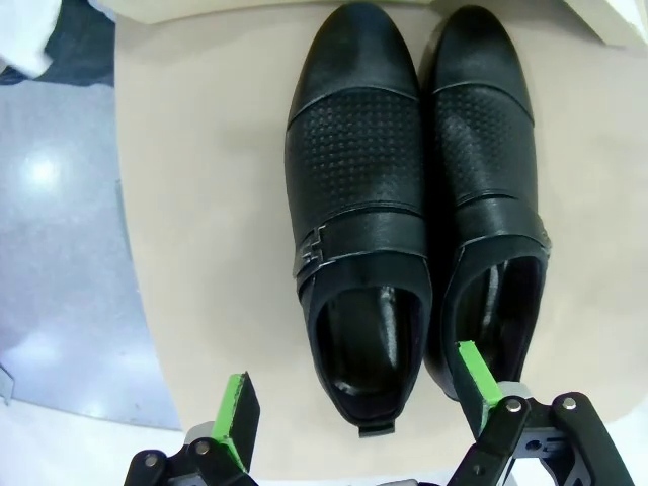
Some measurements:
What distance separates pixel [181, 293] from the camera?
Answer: Approximately 28.1 centimeters.
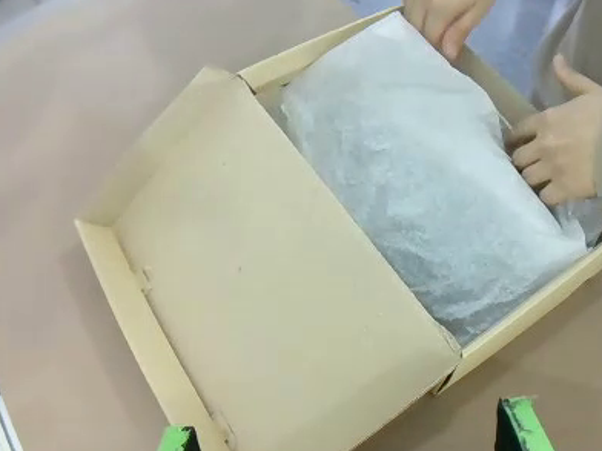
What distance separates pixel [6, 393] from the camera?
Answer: Approximately 52.7 centimeters.
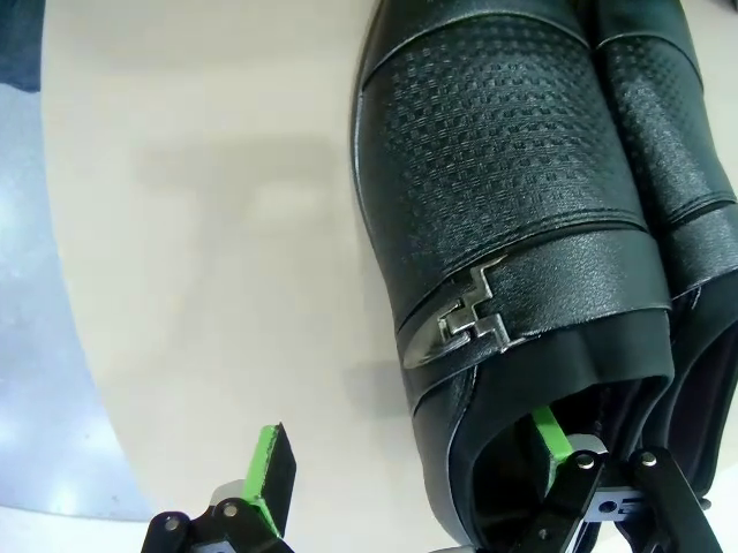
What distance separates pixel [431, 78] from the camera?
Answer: Approximately 11.5 centimeters.
